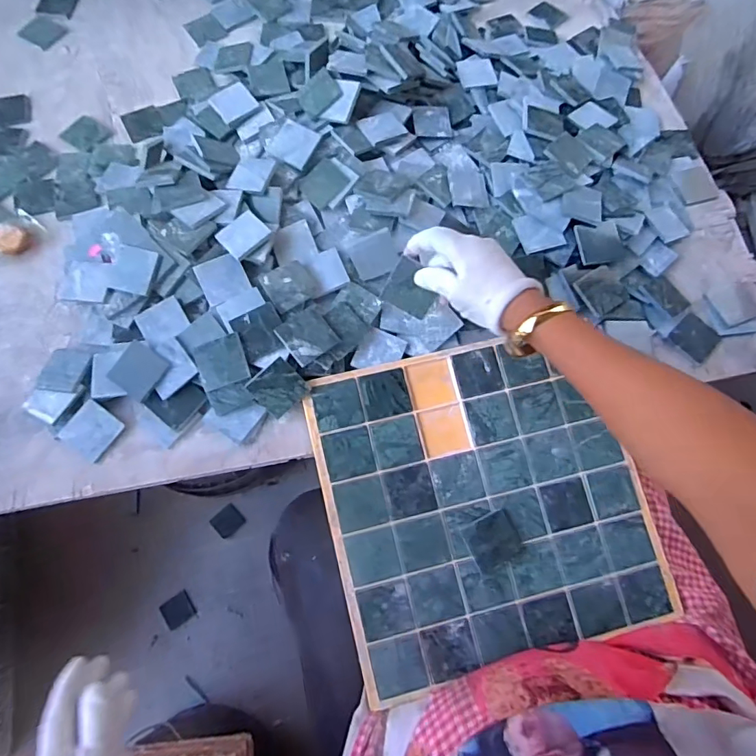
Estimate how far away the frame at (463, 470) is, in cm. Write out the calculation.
Edges: (427, 354), (518, 652)
True size ≈ 32.5 cm
Size in the image = sqrt((518 - 427)^2 + (652 - 354)^2) = 312 px
Focal length ≈ 480 px
Distance = focal length * true size / size in the image = 480 * 32.5 / 312 = 50.0 cm
